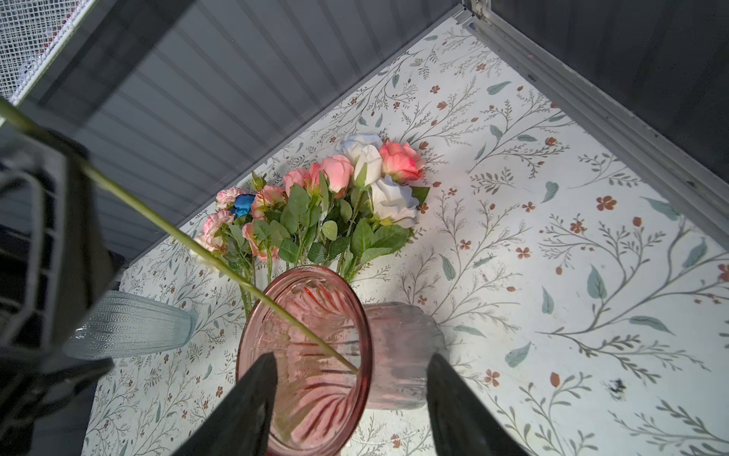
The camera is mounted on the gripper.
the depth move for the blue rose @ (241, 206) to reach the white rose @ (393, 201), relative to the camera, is closer
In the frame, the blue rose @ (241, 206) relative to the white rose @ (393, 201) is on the left.
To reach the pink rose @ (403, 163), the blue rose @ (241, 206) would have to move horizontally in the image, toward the right.
